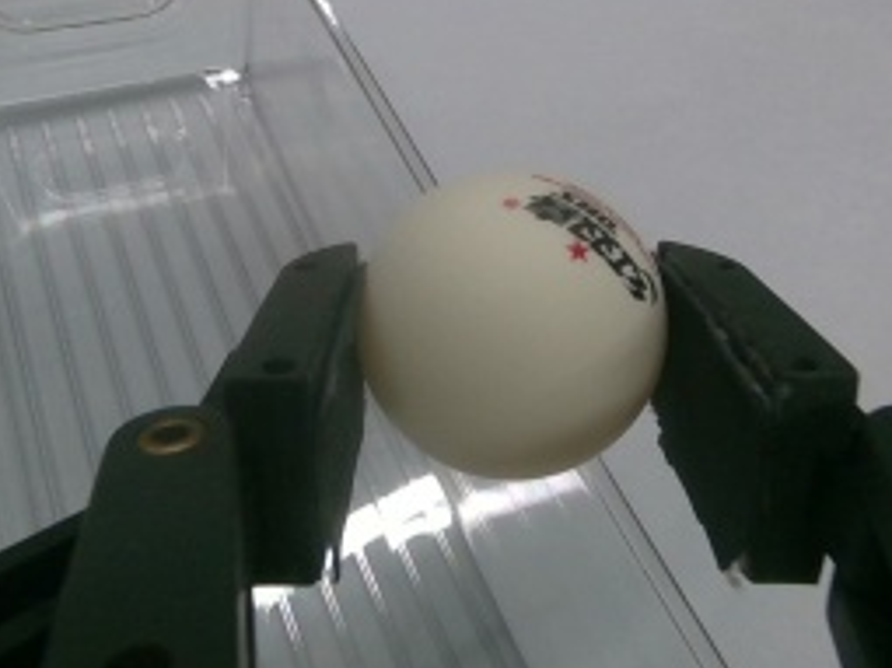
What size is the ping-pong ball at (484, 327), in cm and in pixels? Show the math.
Actual size ~ 3.4 cm
Opposite edges: (358, 327), (662, 327)
Apparent size = 662 - 358 = 304 px
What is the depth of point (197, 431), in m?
0.068
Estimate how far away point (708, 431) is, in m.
0.079
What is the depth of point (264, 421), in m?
0.071
